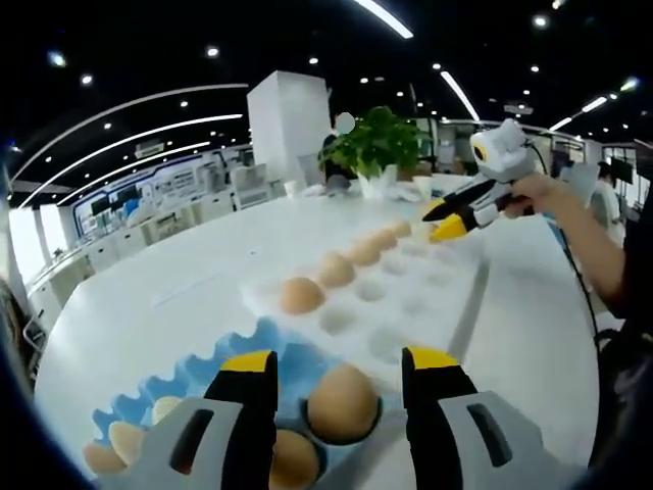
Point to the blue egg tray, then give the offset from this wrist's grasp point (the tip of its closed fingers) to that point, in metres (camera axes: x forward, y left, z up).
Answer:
(199, 373), offset (0.009, 0.110, -0.052)

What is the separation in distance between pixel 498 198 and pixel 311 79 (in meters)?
3.910

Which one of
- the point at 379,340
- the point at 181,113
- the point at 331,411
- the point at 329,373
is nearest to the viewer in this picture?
the point at 331,411

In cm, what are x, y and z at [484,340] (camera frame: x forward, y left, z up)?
(15.8, -14.3, -8.7)

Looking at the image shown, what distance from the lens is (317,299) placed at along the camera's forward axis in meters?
0.202

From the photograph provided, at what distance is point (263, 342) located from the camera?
6.97 inches

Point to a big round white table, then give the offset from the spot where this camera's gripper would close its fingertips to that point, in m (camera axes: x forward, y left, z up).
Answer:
(184,265), offset (0.289, 0.344, 0.014)

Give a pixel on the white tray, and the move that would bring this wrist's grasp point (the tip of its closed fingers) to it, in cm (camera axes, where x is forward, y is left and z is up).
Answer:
(408,306), offset (6.4, -7.1, -0.2)

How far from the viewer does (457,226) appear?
0.242 m

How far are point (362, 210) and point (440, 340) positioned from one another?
20.32 inches

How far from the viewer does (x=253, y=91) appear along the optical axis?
290.0 cm

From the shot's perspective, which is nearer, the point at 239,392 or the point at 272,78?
the point at 239,392

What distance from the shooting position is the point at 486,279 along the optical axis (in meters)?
0.244

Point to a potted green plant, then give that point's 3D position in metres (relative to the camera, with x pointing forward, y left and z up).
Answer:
[375, 143], at (0.593, -0.125, 0.322)

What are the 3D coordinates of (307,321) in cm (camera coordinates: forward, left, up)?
(18.2, 2.4, -6.2)

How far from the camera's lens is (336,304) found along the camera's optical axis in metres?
0.201

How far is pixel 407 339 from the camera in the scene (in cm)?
15.2

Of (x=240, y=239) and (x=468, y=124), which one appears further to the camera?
(x=468, y=124)

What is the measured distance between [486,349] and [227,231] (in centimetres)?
70.2

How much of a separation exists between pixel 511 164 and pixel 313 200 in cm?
76.4

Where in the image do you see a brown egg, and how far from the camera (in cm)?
(342,401), 9.3 cm

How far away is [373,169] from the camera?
64.5 centimetres
